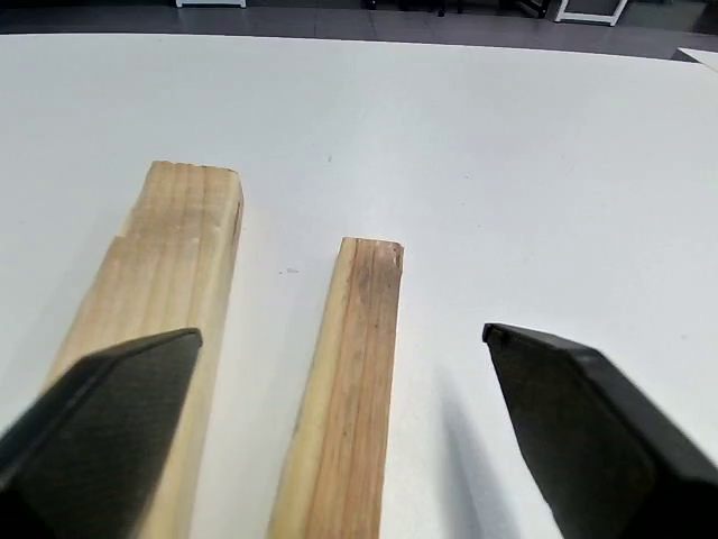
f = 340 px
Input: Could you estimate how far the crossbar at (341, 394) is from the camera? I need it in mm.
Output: 99 millimetres
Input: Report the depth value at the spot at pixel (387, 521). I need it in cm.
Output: 9.8 centimetres
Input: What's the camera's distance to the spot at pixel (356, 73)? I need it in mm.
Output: 253 millimetres
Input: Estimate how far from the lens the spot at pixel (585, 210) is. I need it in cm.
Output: 17.6 centimetres
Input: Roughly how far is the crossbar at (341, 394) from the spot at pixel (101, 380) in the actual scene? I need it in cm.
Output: 5.8 centimetres
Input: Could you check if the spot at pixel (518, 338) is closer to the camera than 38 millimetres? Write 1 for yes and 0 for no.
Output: 0
